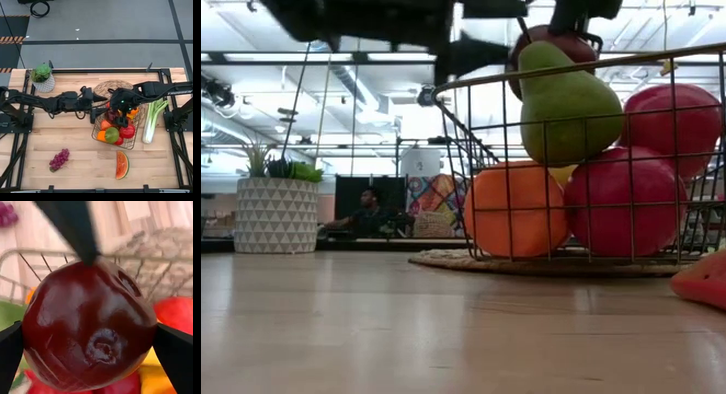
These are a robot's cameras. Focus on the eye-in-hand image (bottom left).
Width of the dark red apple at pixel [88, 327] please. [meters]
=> 0.071 m.
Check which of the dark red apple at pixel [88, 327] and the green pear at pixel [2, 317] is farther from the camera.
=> The green pear.
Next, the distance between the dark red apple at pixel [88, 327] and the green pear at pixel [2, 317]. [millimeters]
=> 115 mm.
